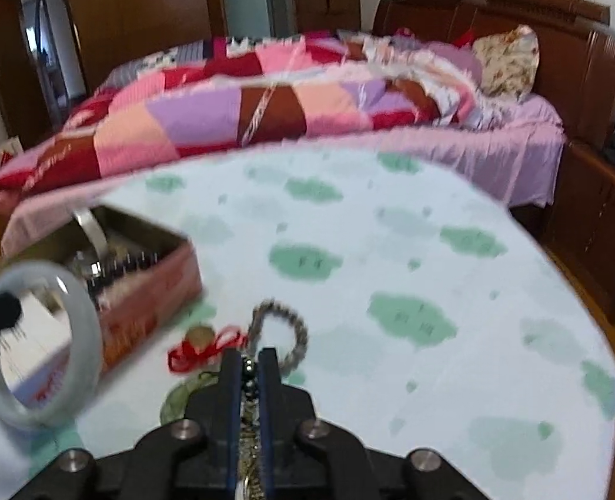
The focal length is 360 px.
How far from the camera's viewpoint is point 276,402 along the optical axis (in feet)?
0.291

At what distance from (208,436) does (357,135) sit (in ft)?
3.243

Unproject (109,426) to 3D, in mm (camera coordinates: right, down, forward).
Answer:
(-123, 114, 186)

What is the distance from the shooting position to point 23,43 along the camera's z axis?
246.7 cm

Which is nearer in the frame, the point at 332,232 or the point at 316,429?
the point at 316,429

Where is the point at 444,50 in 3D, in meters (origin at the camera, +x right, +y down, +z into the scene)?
(0.626, -0.850, 1.305)

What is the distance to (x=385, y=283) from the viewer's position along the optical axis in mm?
294

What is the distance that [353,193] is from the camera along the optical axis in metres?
0.404

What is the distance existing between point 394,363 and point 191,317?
0.158 meters

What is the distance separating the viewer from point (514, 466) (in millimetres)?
161

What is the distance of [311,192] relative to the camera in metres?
0.410

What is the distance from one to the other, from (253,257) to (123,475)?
274 mm

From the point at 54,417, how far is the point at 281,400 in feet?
0.296

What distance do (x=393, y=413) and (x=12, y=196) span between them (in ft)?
3.456

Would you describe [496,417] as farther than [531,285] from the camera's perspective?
No

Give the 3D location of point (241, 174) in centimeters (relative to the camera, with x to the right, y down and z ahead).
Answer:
(-8.2, -9.7, 44.8)

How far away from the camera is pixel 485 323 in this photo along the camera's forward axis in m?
0.253

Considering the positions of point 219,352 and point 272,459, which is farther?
point 219,352

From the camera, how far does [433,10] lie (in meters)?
1.814

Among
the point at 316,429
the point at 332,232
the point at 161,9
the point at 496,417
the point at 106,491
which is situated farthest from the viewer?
the point at 161,9

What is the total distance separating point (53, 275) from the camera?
0.391ft

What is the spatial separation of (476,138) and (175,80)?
0.985 meters

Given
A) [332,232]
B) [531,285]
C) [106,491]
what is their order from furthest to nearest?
[332,232]
[531,285]
[106,491]
